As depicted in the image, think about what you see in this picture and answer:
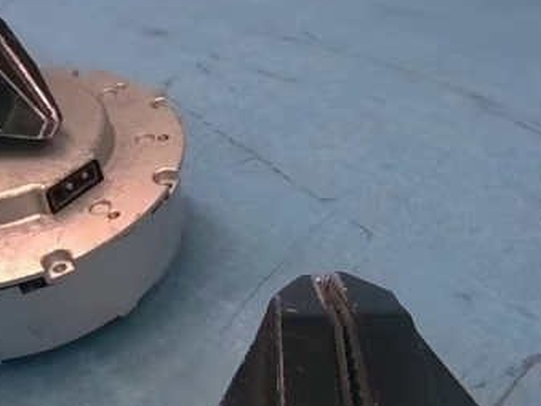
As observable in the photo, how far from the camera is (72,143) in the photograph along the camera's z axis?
0.530 feet

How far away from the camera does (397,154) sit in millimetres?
234

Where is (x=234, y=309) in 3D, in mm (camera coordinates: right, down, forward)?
(-10, 30, 177)

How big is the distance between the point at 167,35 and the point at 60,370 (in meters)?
0.193

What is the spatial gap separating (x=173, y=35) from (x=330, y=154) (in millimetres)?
119

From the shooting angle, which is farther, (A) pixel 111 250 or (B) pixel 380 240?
(B) pixel 380 240

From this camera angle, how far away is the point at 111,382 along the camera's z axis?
0.158 meters

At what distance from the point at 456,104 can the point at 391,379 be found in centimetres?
20.9

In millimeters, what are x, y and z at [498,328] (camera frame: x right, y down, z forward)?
(62, 34, 173)

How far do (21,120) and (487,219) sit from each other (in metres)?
0.144

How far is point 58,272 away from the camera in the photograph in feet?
0.462

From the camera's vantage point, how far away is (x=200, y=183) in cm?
22.1

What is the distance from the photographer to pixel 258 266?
190 mm

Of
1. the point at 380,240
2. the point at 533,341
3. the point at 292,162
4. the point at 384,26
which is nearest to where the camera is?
the point at 533,341

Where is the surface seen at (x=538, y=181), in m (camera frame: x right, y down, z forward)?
(0.093, -0.007, 0.223)

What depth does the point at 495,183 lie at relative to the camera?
0.728ft

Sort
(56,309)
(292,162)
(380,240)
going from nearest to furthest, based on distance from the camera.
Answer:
(56,309), (380,240), (292,162)

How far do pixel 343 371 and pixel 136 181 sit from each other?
0.102 metres

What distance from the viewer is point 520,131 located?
24.6cm

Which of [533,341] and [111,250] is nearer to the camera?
[111,250]

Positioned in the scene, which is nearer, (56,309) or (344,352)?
(344,352)

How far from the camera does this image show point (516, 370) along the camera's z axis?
6.42 inches

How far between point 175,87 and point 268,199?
84mm
